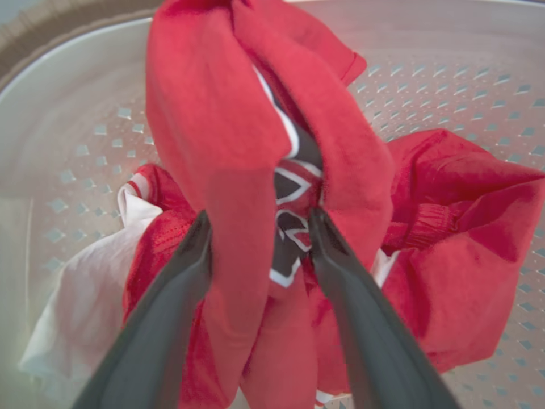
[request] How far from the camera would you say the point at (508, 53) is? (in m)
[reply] 0.120 m.
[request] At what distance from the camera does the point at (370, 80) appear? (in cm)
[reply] 14.1 cm.
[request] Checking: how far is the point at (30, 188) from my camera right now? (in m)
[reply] 0.111 m.
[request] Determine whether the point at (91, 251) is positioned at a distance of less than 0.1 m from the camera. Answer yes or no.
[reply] No.
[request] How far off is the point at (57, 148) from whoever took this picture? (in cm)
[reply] 11.2 cm.
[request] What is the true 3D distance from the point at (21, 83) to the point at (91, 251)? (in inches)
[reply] 3.8 in.
